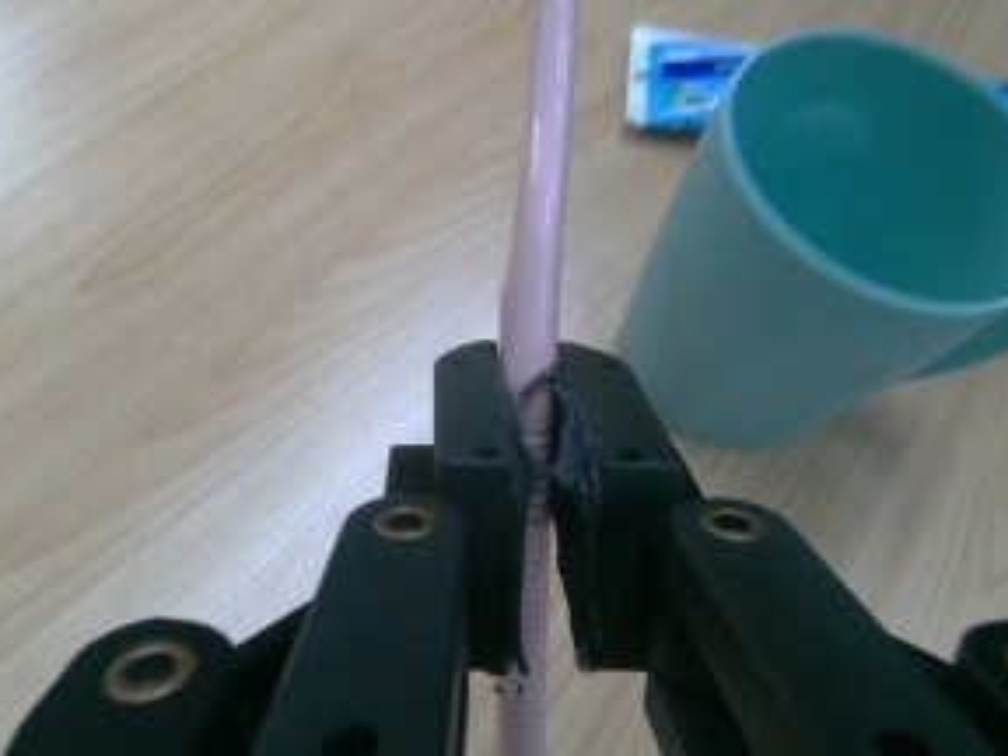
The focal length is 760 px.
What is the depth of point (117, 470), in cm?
21.9
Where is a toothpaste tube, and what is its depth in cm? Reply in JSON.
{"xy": [684, 61], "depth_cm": 30.9}
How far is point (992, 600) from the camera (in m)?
0.243
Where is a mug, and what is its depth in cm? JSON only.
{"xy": [880, 250], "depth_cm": 22.8}
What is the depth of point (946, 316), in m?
0.157
